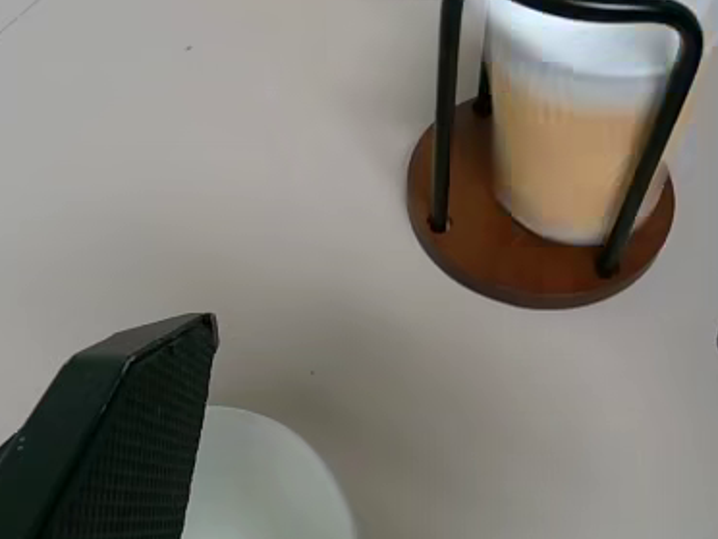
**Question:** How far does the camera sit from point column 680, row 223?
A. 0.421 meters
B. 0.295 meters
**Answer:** B

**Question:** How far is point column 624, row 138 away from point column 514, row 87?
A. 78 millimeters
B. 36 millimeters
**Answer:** B

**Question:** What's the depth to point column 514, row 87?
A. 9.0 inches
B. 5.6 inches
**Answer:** A

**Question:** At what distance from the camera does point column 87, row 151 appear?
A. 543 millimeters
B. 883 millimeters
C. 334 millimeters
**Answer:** C

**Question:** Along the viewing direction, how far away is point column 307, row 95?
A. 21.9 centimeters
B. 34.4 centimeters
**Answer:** B

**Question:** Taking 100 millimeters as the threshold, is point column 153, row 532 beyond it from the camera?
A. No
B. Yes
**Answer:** A

